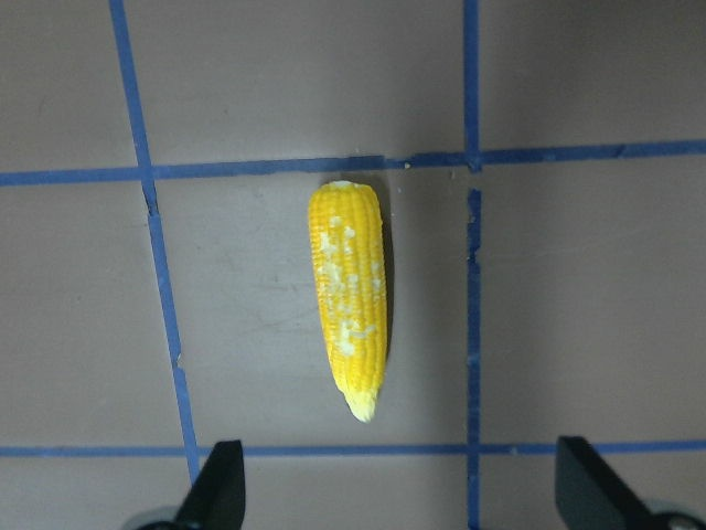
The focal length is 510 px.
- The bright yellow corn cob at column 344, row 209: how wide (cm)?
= 4.7
